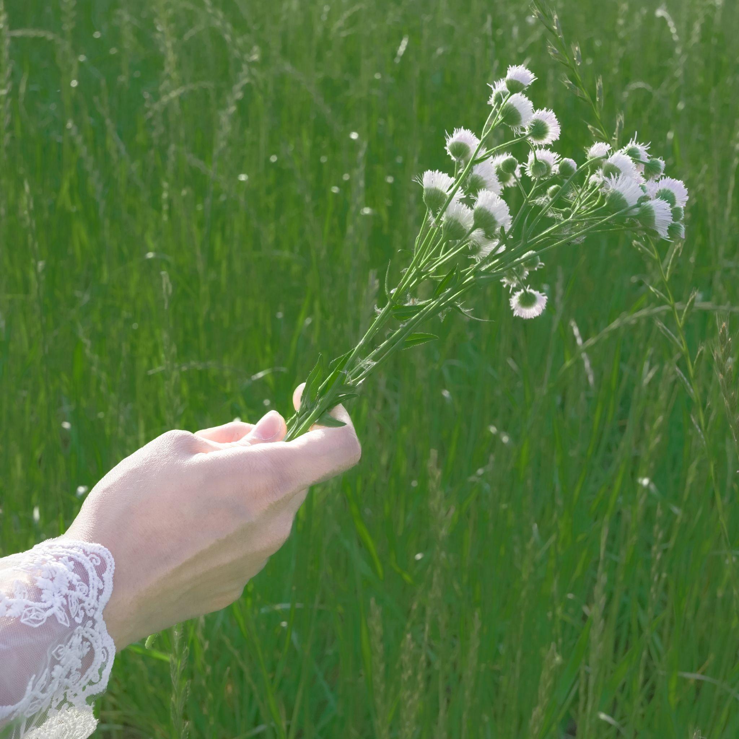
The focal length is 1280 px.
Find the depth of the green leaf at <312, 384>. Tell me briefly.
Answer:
I'd estimate 57.1 cm.
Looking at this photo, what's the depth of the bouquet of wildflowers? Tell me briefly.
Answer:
Maybe 55.0 cm.
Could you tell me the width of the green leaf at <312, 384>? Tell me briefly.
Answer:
roughly 0.6 cm
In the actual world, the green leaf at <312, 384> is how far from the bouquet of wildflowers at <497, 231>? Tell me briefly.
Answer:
I'd say 10.7 cm.
